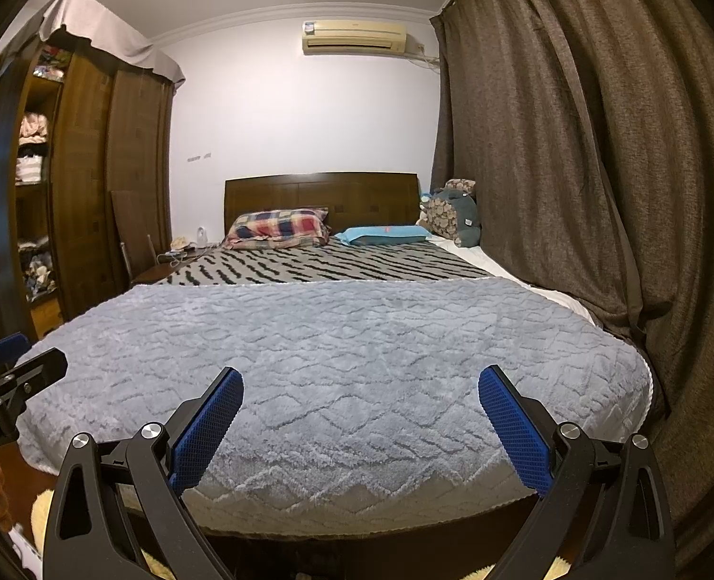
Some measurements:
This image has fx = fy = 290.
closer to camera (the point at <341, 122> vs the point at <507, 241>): point at <507, 241>
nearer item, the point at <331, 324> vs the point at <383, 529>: point at <383, 529>
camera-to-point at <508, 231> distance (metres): 1.206
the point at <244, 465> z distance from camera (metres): 0.295
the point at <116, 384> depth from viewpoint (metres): 0.369
